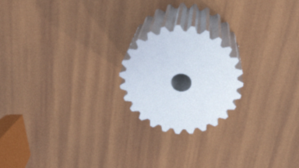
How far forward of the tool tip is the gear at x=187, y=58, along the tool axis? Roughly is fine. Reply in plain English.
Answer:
The gear at x=187, y=58 lies ahead of the gripper tips, along the gripper axis, by 3 centimetres.
